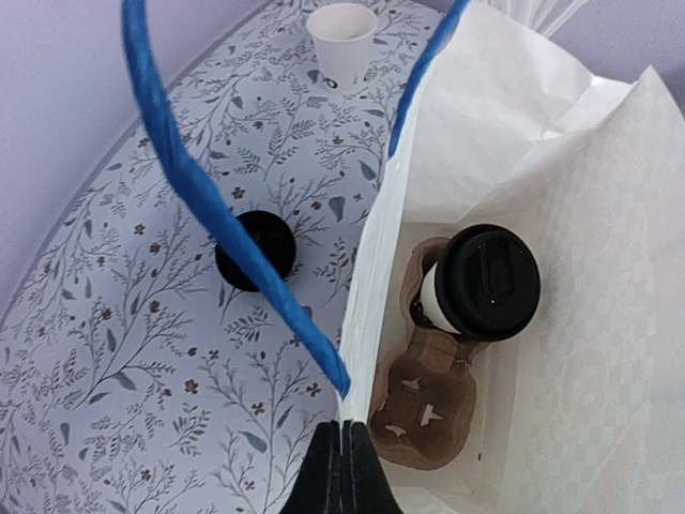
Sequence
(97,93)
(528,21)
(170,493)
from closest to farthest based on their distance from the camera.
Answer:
(170,493), (528,21), (97,93)

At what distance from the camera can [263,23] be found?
0.555 metres

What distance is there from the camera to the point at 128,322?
386 mm

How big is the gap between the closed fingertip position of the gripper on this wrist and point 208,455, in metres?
0.325

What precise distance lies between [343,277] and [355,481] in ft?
1.083

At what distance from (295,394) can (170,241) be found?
0.238 metres

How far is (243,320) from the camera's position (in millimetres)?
383

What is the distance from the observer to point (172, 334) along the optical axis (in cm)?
38.0

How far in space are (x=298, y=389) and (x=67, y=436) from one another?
321 millimetres

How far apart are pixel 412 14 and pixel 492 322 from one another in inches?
23.25

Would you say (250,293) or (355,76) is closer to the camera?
(250,293)

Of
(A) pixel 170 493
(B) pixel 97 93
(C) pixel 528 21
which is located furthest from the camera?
(B) pixel 97 93

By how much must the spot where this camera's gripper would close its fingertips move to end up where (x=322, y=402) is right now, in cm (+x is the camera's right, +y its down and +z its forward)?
(-1.7, 10.2, 25.8)

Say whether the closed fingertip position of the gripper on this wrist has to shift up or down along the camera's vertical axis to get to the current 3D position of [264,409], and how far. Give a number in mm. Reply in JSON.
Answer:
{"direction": "down", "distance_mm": 112}

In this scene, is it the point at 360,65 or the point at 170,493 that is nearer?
the point at 170,493

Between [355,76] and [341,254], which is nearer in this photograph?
[341,254]

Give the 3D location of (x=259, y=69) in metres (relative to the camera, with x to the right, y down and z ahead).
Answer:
(-0.124, -0.284, 0.511)

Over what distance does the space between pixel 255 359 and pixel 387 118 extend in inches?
13.57

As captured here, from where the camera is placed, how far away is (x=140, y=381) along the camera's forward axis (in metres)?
0.362

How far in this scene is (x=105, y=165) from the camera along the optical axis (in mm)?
468

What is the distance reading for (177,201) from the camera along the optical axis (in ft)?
1.434

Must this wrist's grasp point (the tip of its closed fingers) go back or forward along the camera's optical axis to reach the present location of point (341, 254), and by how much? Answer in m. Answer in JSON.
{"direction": "forward", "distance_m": 0.310}

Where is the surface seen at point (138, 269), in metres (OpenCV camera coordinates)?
(-0.250, 0.022, 0.409)

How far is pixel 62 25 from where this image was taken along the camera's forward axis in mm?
304

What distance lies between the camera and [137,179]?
0.453 m

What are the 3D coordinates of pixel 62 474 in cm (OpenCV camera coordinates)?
(-36.2, 29.2, 31.9)

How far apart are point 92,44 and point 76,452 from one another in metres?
0.536
